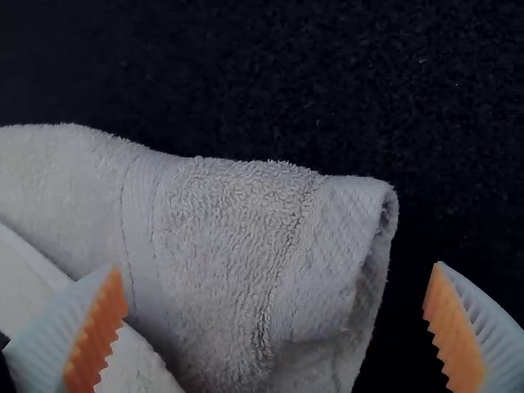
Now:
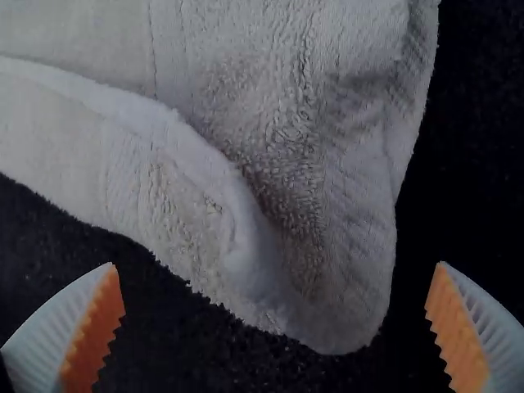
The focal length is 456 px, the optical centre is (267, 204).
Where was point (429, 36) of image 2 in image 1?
[380, 273]
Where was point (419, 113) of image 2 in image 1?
[366, 340]
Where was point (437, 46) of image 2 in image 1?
[386, 281]
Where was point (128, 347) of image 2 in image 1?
out of view
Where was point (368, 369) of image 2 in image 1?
out of view
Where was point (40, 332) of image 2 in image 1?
on the gripper
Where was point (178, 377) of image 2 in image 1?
out of view
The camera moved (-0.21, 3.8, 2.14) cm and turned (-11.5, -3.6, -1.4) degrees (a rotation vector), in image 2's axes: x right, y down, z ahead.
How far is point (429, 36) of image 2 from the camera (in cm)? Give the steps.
Same point in image 1: (380, 273)
Lens distortion: too large to triangulate
Estimated depth ≈ 9.8 cm
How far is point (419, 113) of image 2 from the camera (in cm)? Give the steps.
Same point in image 1: (366, 340)
Lens distortion: too large to triangulate
Estimated depth ≈ 10.4 cm
